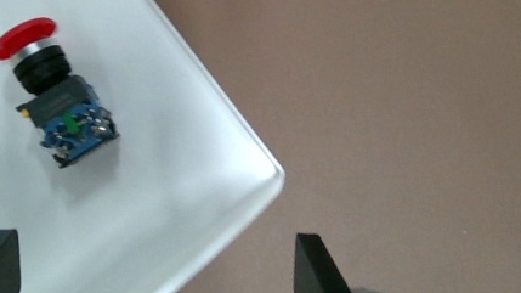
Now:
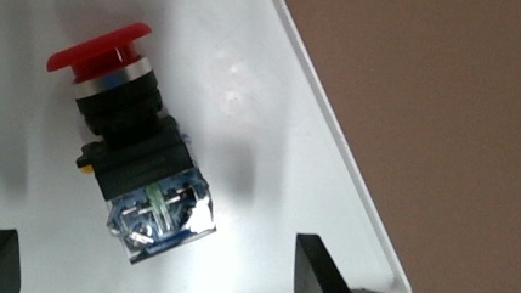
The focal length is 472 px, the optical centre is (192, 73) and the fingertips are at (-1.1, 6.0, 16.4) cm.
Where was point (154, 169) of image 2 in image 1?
[63, 102]
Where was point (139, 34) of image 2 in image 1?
[43, 22]
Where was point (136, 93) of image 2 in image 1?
[45, 56]
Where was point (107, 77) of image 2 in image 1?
[24, 49]
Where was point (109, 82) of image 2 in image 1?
[26, 52]
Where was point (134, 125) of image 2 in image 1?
[47, 77]
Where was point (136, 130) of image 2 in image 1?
[50, 80]
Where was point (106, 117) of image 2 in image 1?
[28, 75]
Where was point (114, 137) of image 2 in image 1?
[37, 88]
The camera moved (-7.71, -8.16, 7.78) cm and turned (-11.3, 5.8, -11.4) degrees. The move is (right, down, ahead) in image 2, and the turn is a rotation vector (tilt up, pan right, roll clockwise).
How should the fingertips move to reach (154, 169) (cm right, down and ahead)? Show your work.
Match in image 1: (63, 102)
Lens distortion: small
Without the rotation = (63, 102) rotated by (11.3, -5.8, 11.4) degrees = (14, -24)
Shift in y = -24 − 169 = -193 px
Pixels from centre = -24 − 73 = -97 px
Depth = (focal length × move down − pixels from centre × move ahead) / shift = (472 × (-8.16) − (-97) × 7.78) / (-193) = (-3851.52 − (-754.66)) / (-193) = -3096.86 / (-193) = 16.0 cm
Right of the camera = (x − centre x) × depth / focal length = (154 − 192) × 16.0 / 472 = -1.3 cm
Down from the camera = (y − centre y) × depth / focal length = (169 − 73) × 16.0 / 472 = 3.3 cm
From the fingertips = (right, down, depth) − fingertips = (-1.3, 3.3, 16.0) − (-1.1, 6.0, 16.4) = (-0.2, -2.7, -0.4) cm
Would the fingertips close on that exact spot? no
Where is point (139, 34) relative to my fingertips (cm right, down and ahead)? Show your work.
Match in image 1: (43, 22)
Lens distortion: small
Without the rotation = (43, 22) rotated by (11.3, -5.8, 11.4) degrees = (4, -116)
Shift in y = -116 − 34 = -150 px
Pixels from centre = -116 − 73 = -189 px
Depth = (focal length × move down − pixels from centre × move ahead) / shift = (472 × (-8.16) − (-189) × 7.78) / (-150) = (-3851.52 − (-1470.42)) / (-150) = -2381.1 / (-150) = 15.9 cm
Right of the camera = (x − centre x) × depth / focal length = (139 − 192) × 15.9 / 472 = -1.8 cm
Down from the camera = (y − centre y) × depth / focal length = (34 − 73) × 15.9 / 472 = -1.3 cm
From the fingertips = (right, down, depth) − fingertips = (-1.8, -1.3, 15.9) − (-1.1, 6.0, 16.4) = (-0.7, -7.3, -0.5) cm
Would the fingertips close on that exact spot? no
